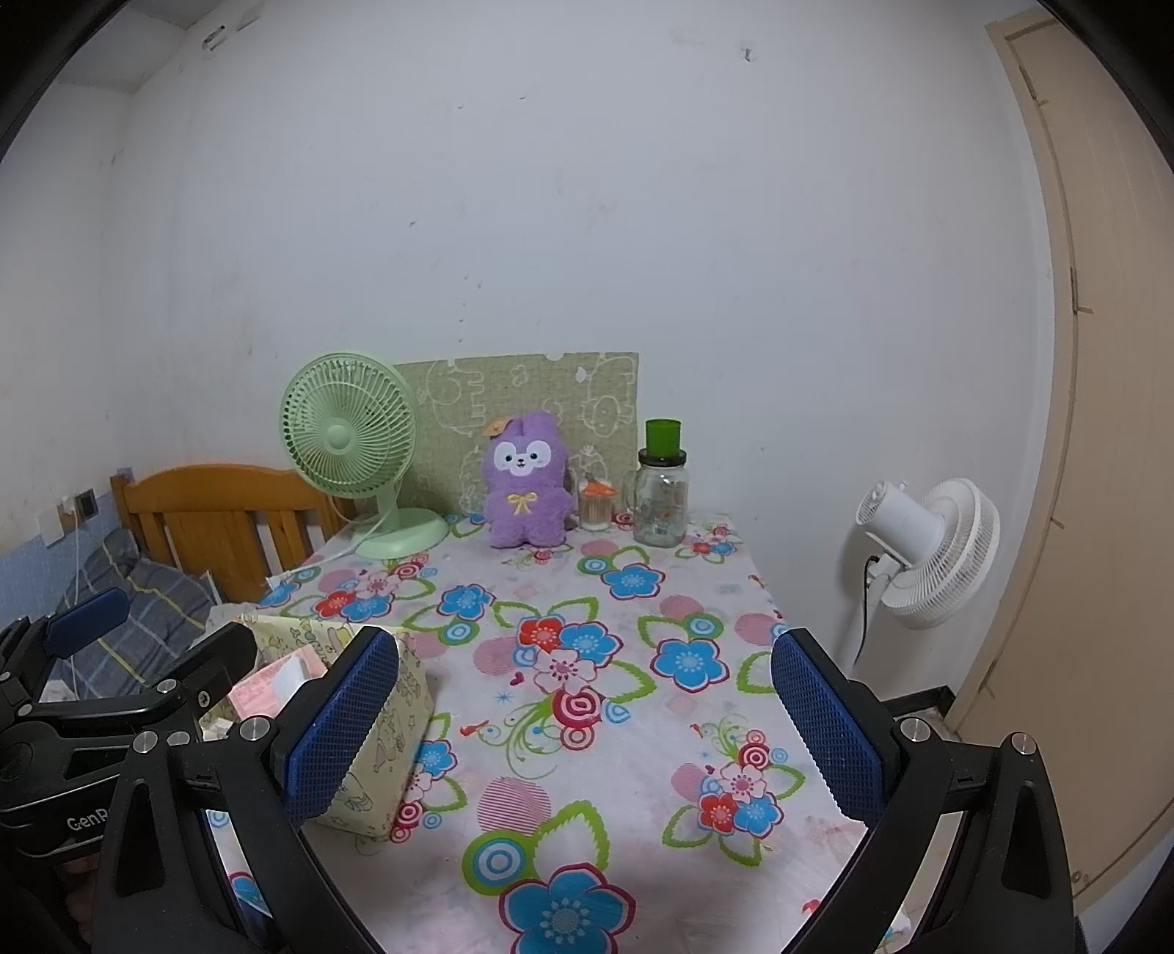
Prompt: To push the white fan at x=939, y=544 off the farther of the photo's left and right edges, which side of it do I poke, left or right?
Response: Right.

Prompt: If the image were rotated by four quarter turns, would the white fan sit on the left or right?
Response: Right.

